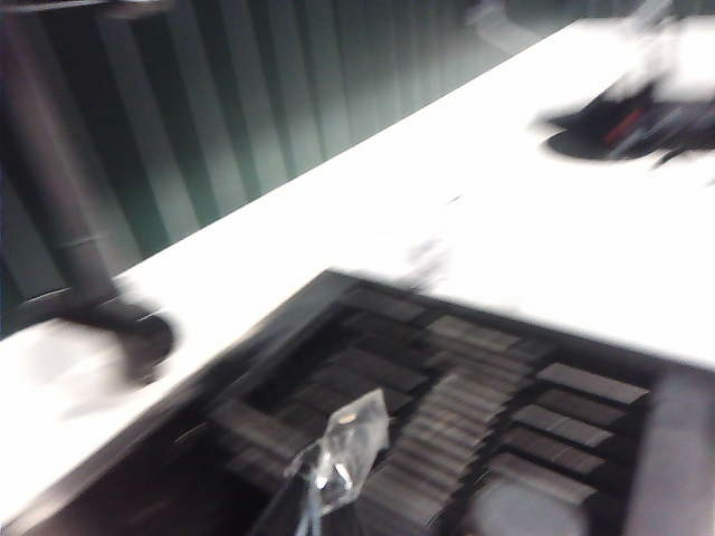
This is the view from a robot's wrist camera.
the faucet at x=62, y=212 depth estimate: 370 mm.
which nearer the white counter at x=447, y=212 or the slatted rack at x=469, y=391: The slatted rack.
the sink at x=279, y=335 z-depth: 489 mm.
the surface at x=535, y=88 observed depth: 1244 mm.
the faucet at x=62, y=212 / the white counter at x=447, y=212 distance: 479 mm.
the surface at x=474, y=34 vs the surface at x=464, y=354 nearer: The surface at x=464, y=354.
